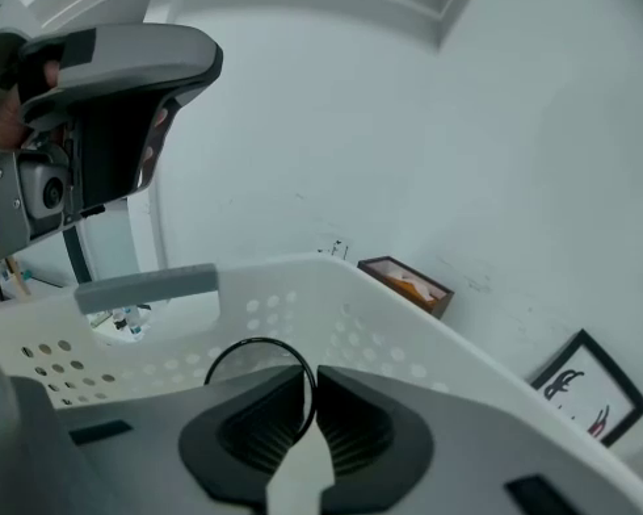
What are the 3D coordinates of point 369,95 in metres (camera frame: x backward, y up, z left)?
(-0.517, 0.504, -0.153)

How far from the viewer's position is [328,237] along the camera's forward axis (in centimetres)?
69.9

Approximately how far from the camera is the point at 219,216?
62.2cm

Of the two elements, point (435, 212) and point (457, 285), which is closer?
point (457, 285)

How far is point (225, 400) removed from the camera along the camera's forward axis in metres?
0.060

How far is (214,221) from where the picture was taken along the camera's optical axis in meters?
0.625

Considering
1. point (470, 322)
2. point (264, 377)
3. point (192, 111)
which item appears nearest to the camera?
point (264, 377)

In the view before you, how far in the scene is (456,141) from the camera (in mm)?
434

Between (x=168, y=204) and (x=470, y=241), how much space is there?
2.955 ft

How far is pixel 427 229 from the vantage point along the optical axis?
548 millimetres

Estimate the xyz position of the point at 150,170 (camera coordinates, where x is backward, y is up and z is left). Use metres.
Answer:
(-0.108, 0.065, 0.122)

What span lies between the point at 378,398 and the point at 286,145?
2.129 ft

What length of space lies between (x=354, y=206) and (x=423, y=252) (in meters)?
0.267

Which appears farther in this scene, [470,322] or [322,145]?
[322,145]

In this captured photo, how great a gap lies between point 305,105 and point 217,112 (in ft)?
0.886

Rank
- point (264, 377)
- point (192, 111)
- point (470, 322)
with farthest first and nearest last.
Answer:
point (192, 111) → point (470, 322) → point (264, 377)

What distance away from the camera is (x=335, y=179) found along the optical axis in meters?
0.620

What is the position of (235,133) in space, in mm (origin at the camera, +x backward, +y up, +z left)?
(-524, 385, 258)

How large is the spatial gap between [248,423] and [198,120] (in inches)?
29.30

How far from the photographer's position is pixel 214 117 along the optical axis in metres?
0.493

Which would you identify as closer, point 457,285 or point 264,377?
point 264,377

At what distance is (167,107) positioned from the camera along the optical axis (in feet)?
0.286

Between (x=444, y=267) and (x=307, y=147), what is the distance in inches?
20.38
